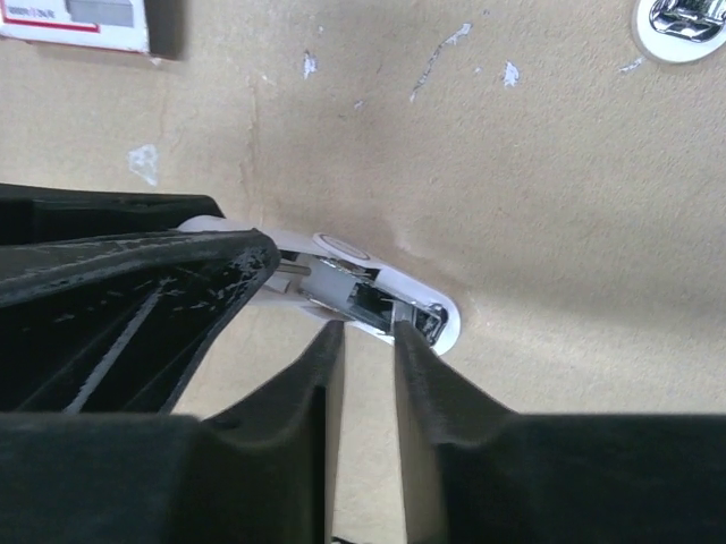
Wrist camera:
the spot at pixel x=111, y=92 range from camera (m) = 0.205
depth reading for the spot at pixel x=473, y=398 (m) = 0.086
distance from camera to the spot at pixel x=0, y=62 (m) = 0.216
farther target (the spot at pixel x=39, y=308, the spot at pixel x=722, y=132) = spot at pixel x=722, y=132
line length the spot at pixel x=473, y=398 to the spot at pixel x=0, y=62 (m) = 0.246
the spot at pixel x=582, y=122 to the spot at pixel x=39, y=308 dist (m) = 0.160
